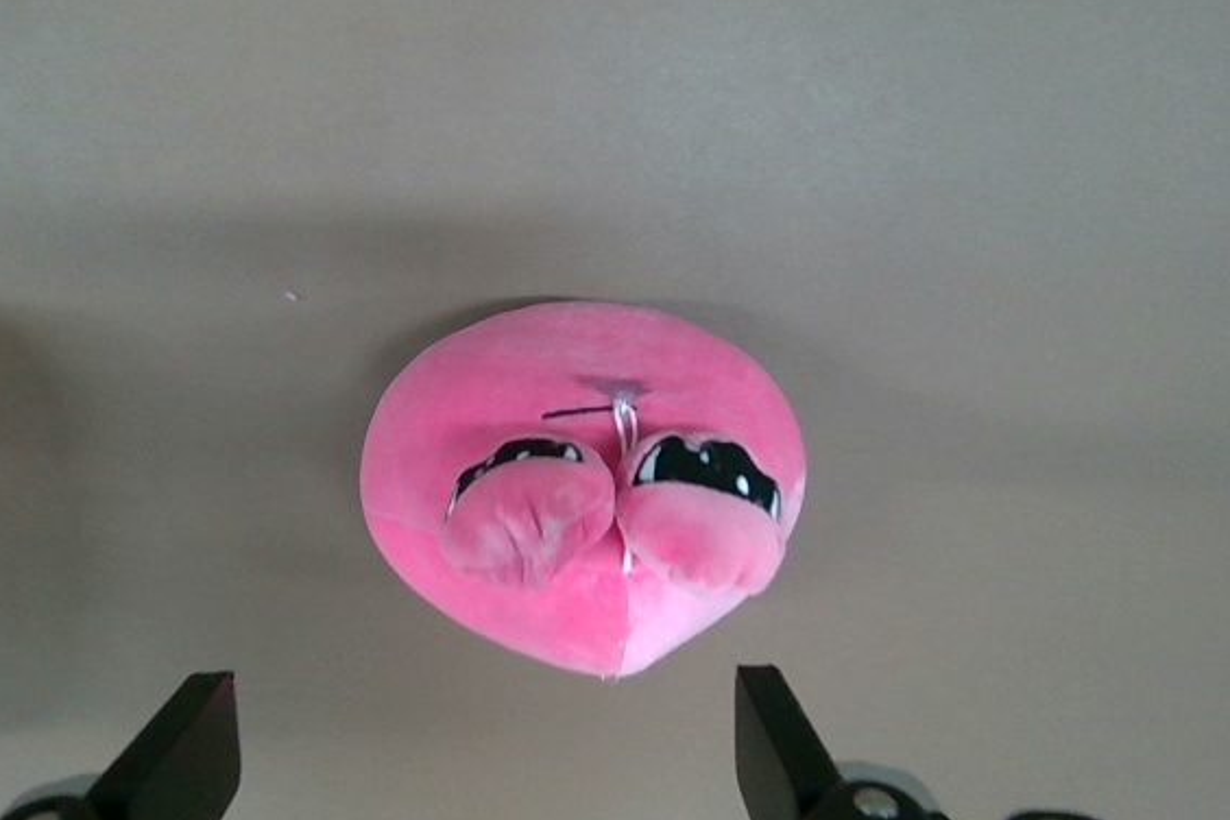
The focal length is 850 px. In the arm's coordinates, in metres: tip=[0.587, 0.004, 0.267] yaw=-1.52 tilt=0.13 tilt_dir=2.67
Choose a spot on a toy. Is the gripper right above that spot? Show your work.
Toy: pixel (585, 469)
Spot straight below the gripper: (518, 532)
Offset right in the image ~ 0.019 m
Offset up in the image ~ 0.012 m
Image right, in the arm's axes = (cos(yaw), sin(yaw)) = (cos(-1.52), sin(-1.52)) = (0.051, -0.999)
Image up, in the arm's axes = (-sin(yaw), cos(yaw)) = (0.999, 0.051)
Move = offset right * image right + offset up * image up = 0.019 * (0.051, -0.999) + 0.012 * (0.999, 0.051) = (0.013, -0.018) m
Target = tip + move = (0.587, 0.004) + (0.013, -0.018) = (0.600, -0.014) m
Distance to move = sqrt(0.013**2 + (-0.018)**2) = 0.022 m
Lined up (within 0.02 m)? 0.022 >= 0.02, so no
